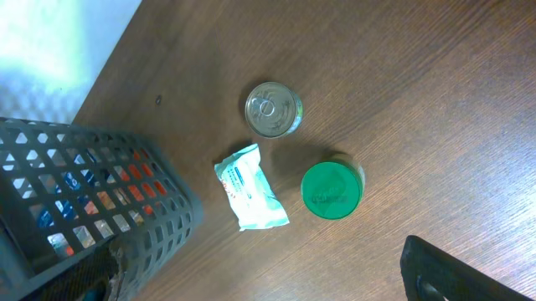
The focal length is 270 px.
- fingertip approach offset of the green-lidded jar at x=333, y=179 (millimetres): 184
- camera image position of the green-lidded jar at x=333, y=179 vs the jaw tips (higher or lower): higher
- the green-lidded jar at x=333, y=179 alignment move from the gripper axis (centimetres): 7.3 right; 8.1 down
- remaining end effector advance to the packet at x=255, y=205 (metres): 0.244
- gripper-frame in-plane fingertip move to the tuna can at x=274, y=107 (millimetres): 10 right; 29 down
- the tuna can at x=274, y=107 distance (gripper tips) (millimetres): 287
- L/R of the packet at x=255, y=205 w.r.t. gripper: left
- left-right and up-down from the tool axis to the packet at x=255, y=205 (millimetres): 15 left; 159 down
